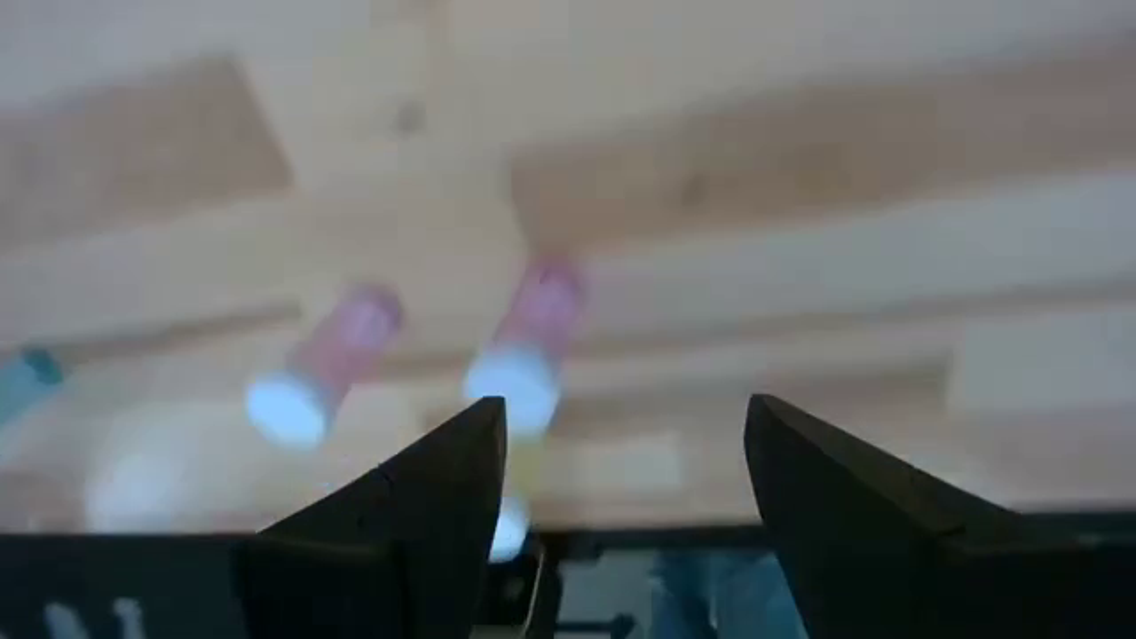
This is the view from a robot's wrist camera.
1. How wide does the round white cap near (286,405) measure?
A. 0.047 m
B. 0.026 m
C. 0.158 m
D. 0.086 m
B
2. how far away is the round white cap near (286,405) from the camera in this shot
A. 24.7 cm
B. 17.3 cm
B
